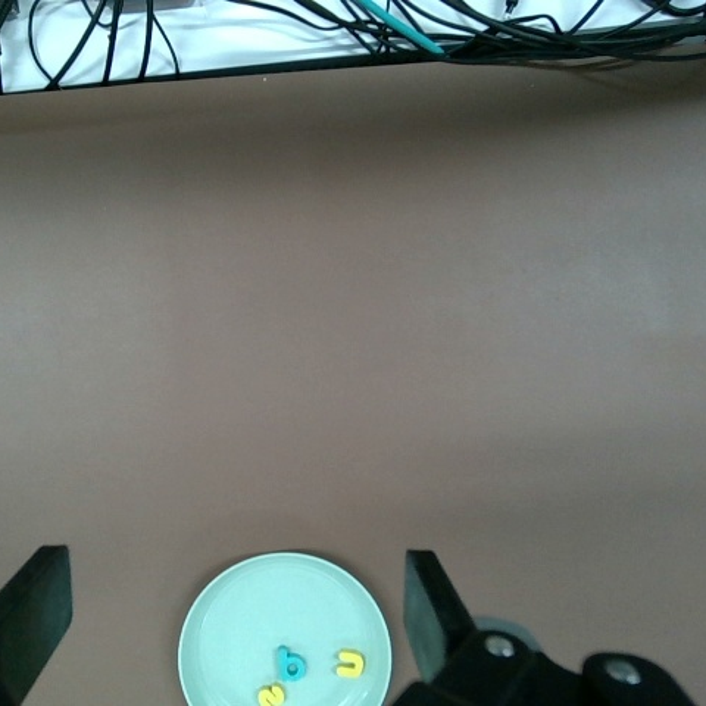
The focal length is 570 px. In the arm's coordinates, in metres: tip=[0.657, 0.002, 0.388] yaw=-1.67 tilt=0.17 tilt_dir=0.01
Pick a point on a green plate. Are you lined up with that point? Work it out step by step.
Green plate: at (297, 603)
Where the gripper would land: (273, 436)
Error right in the picture ≈ 0.020 m
Error up in the picture ≈ -0.162 m
Picture right, in the arm's axes = (cos(yaw), sin(yaw)) = (cos(-1.67), sin(-1.67)) = (-0.099, -0.995)
Picture up, in the arm's axes = (-sin(yaw), cos(yaw)) = (0.995, -0.099)
Move = error right * picture right + error up * picture up = 0.020 * (-0.099, -0.995) + (-0.162) * (0.995, -0.099) = (-0.163, -0.004) m
Target = tip + move = (0.657, 0.002) + (-0.163, -0.004) = (0.494, -0.002) m
Length of the move = sqrt((-0.163)^2 + (-0.004)^2) = 0.163 m
Lined up (within 0.02 m)? 0.163 >= 0.02, so no
